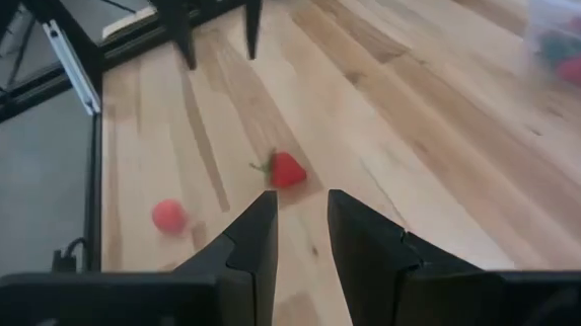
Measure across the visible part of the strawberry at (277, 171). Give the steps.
True size: about 3.1 cm
Edge pixels: (269, 180), (292, 157)
Size in pixels = sqrt((292 - 269)^2 + (180 - 157)^2) = 33 px
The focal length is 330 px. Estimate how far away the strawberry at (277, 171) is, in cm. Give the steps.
Depth = focal length * true size / size in pixels = 330 * 3.1 / 33 = 31.0 cm
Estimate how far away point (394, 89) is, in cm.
35.7
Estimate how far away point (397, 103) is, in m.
0.343
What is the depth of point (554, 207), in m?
0.241
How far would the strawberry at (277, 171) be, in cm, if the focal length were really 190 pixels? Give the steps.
Depth = focal length * true size / size in pixels = 190 * 3.1 / 33 = 17.8 cm
